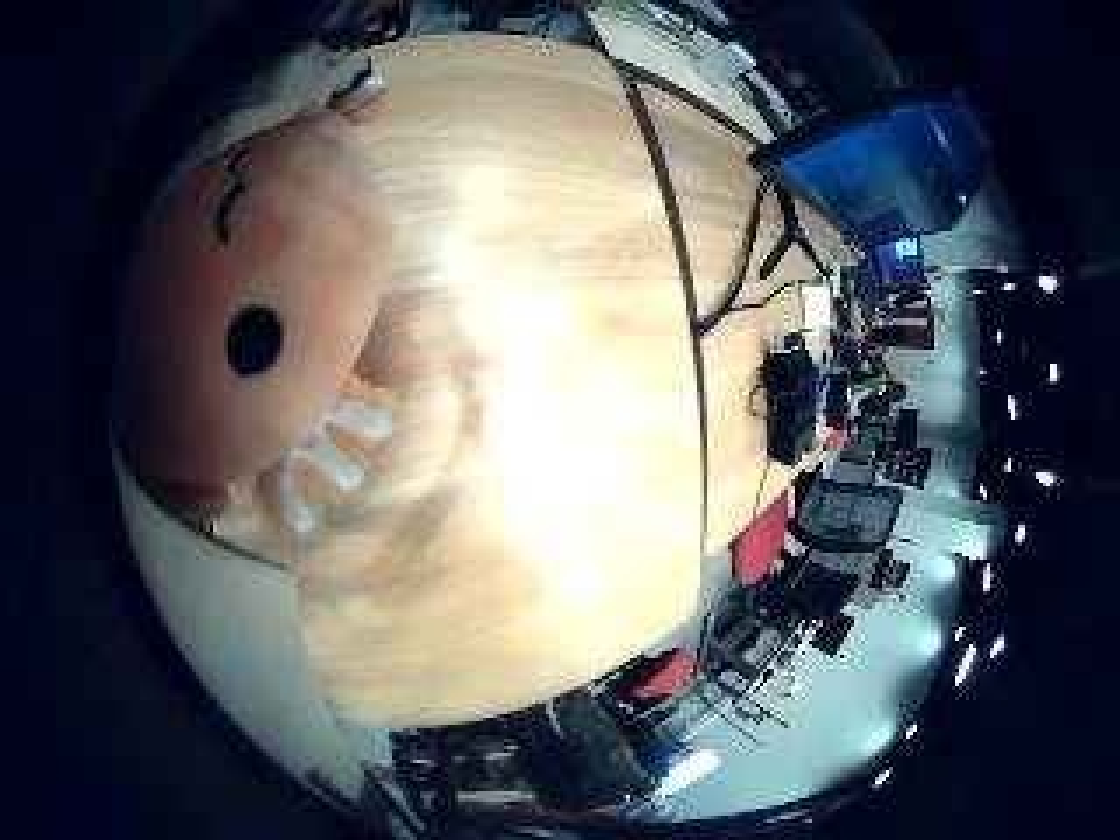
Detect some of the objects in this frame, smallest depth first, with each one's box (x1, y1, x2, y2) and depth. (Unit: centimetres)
black bag: [763, 346, 819, 466], 33.3 cm
red chair: [735, 494, 788, 584], 88.8 cm

